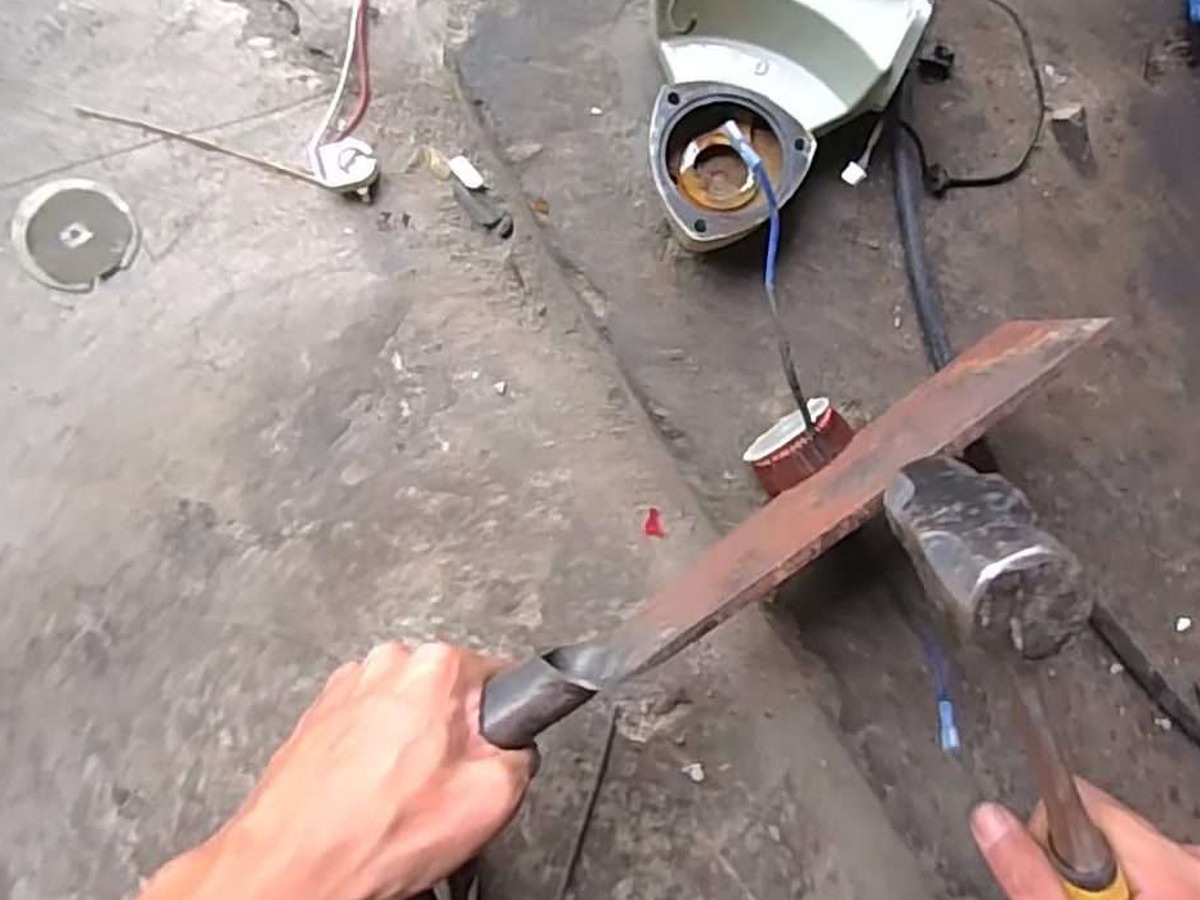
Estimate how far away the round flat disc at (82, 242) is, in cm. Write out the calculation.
Endpoints: (10, 235), (139, 235)
Physical size ≈ 6.8 cm
Apparent size = 139 - 10 = 129 px
Focal length ≈ 810 px
Distance = focal length × physical size / apparent size = 810 × 6.8 / 129 = 42.7 cm
